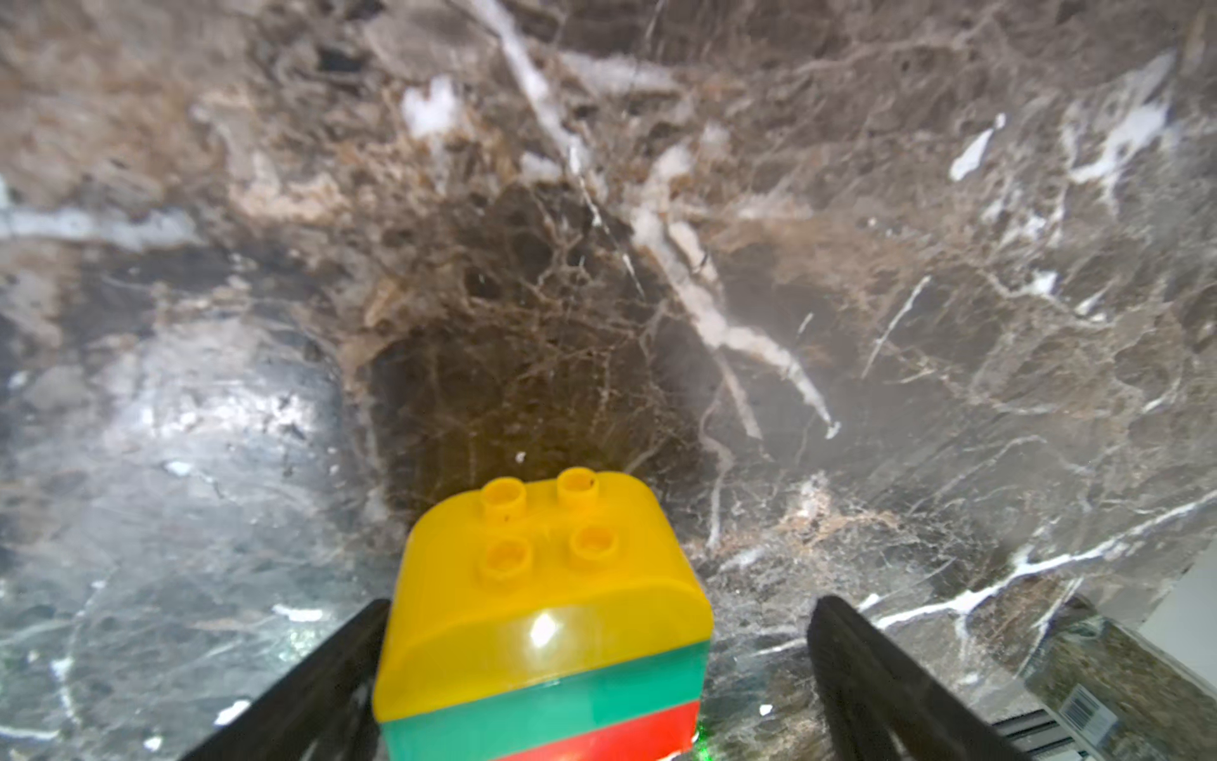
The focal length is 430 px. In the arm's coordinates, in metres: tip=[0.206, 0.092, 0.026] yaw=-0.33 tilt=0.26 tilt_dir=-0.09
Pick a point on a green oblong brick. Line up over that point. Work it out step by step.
Green oblong brick: pixel (492, 727)
Where the gripper would land: (609, 622)
Offset right in the image ≈ -0.026 m
Offset up in the image ≈ -0.006 m
Image right, in the arm's axes = (cos(yaw), sin(yaw)) = (cos(-0.33), sin(-0.33)) = (0.946, -0.324)
Image up, in the arm's axes = (-sin(yaw), cos(yaw)) = (0.324, 0.946)
Move = offset right × image right + offset up × image up = -0.026 × (0.946, -0.324) + (-0.006) × (0.324, 0.946) = (-0.027, 0.003) m
Target = tip + move = (0.206, 0.092) + (-0.027, 0.003) = (0.179, 0.095) m
Length of the move = √((-0.027)² + 0.003²) = 0.027 m
Lined up already (within 0.02 m)? 0.027 ≥ 0.02, so no
